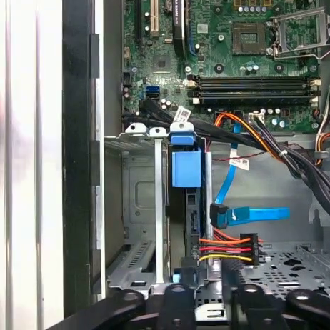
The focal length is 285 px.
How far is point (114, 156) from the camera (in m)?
0.318
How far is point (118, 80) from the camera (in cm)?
33.7
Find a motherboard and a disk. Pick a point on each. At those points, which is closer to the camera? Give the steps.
Motherboard: pixel (250, 30), depth ~ 35.5 cm
Disk: pixel (184, 169), depth ~ 21.0 cm
Comparison: 21.0 < 35.5
Closer: disk
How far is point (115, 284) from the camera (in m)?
0.224
